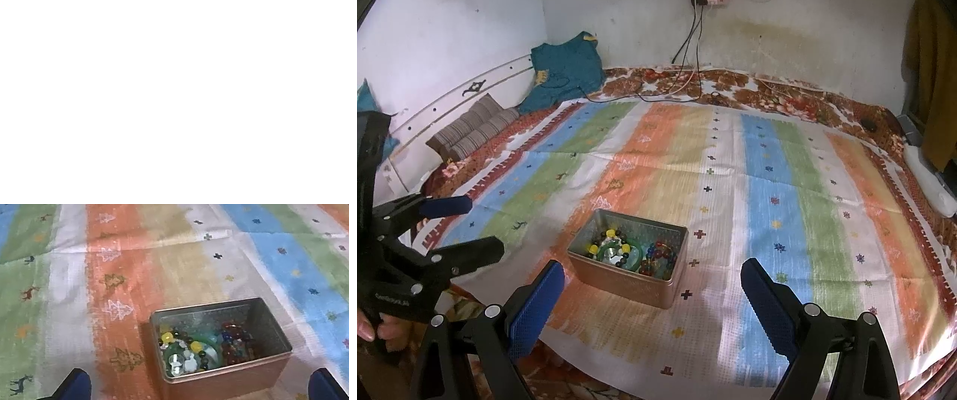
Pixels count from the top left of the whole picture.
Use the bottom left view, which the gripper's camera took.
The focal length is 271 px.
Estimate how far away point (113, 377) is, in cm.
29.4
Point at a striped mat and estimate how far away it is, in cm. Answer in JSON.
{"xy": [18, 280], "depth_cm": 38.4}
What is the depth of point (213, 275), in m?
0.454
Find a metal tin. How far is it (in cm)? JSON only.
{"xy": [229, 385], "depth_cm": 27.7}
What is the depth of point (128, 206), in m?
0.580
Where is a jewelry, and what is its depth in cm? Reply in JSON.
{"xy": [205, 350], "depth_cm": 33.1}
